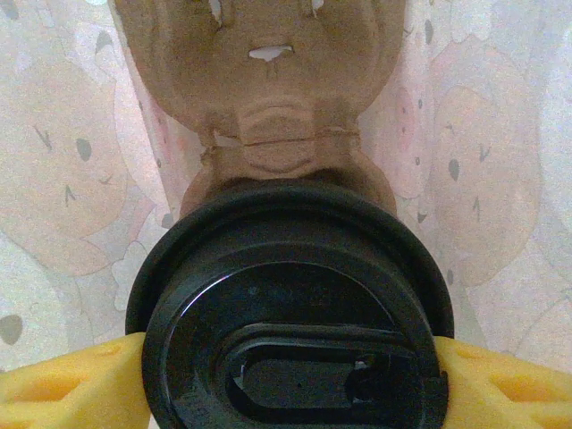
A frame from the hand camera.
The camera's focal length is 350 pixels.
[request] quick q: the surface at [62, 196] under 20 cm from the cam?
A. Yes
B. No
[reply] A.
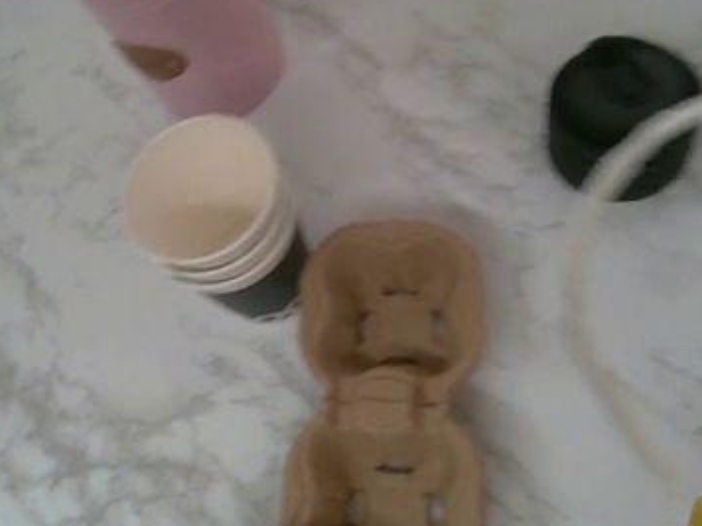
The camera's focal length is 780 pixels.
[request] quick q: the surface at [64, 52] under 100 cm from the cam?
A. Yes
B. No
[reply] A.
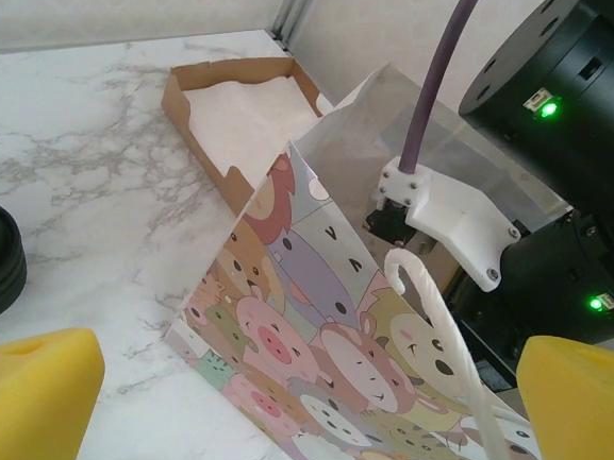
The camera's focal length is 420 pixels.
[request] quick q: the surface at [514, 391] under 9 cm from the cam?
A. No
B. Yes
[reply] A.
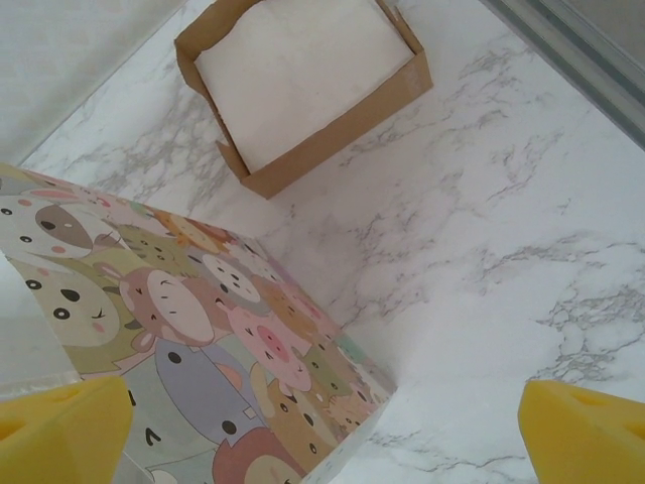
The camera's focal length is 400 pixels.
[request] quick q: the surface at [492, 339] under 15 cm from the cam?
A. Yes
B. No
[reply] B.
